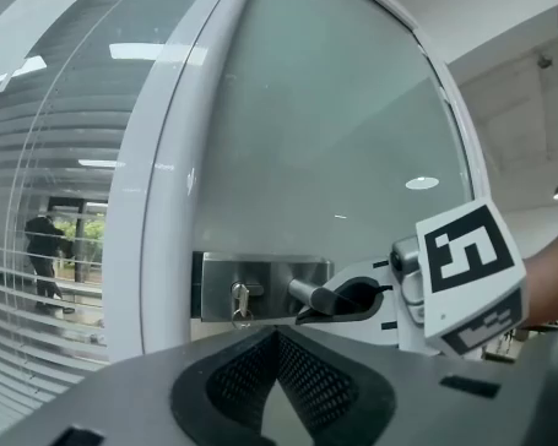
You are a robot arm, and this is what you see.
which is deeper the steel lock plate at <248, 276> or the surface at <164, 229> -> the steel lock plate at <248, 276>
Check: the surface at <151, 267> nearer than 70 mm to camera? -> no
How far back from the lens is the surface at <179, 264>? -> 144 mm
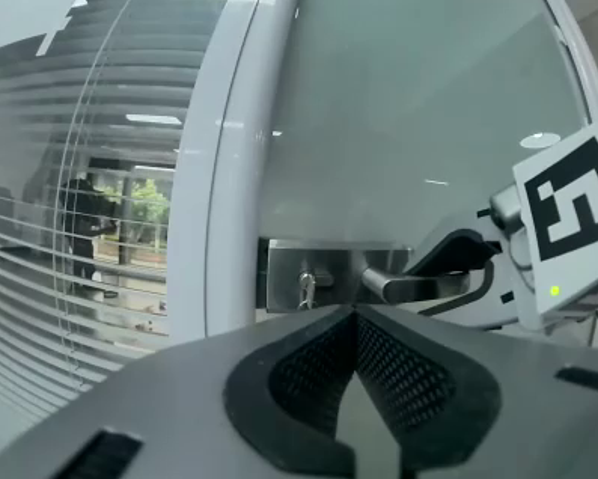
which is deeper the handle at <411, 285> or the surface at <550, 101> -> the surface at <550, 101>
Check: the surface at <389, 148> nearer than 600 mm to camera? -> yes
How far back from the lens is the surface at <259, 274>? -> 226 mm
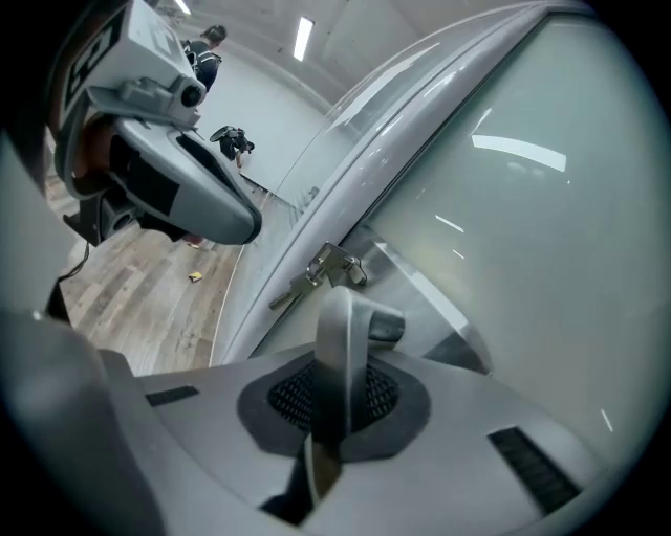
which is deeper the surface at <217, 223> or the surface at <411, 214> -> the surface at <411, 214>
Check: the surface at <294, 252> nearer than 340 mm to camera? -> yes
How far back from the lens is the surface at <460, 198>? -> 112 mm
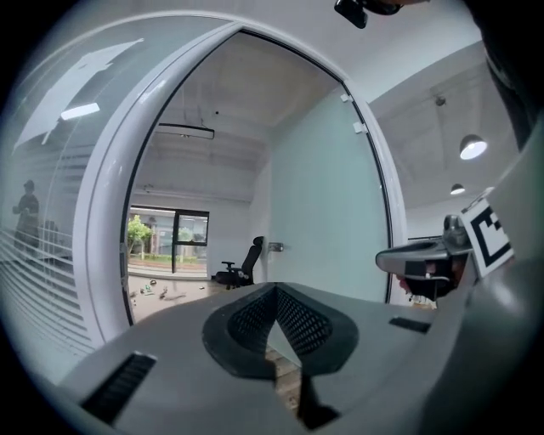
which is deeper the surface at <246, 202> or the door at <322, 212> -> the surface at <246, 202>
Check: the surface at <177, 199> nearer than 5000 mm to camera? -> yes
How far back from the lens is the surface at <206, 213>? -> 3301 mm
